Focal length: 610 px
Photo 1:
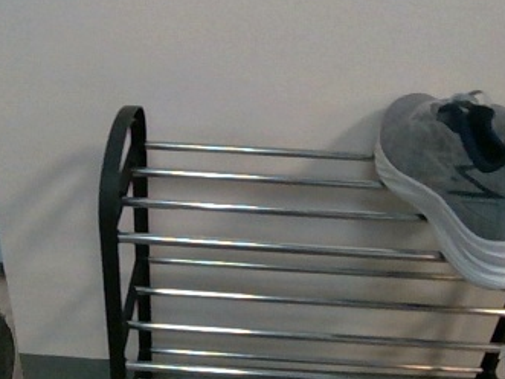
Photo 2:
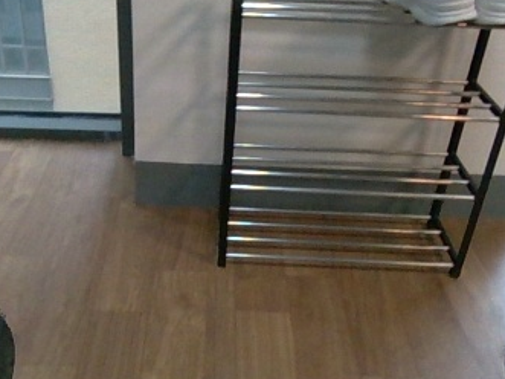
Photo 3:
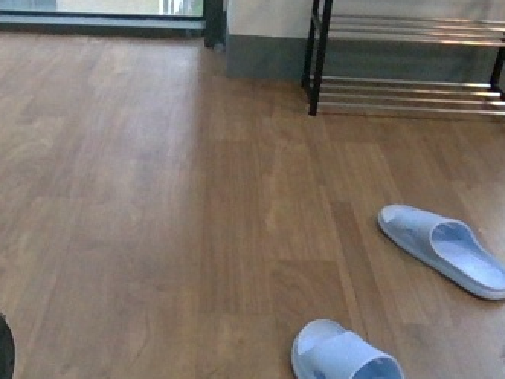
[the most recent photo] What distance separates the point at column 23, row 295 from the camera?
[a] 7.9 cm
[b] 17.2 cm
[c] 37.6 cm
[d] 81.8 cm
[d] 81.8 cm

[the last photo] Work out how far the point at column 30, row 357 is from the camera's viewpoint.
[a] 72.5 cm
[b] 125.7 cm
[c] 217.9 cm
[a] 72.5 cm

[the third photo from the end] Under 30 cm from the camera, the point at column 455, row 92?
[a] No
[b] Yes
[a] No

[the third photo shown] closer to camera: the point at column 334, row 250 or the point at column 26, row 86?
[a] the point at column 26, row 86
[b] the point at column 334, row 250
[b] the point at column 334, row 250

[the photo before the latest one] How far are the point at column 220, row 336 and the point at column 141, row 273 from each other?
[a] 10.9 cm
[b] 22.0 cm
[b] 22.0 cm

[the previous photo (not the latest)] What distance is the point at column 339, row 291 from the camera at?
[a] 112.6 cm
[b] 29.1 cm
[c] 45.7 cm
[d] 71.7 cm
[a] 112.6 cm

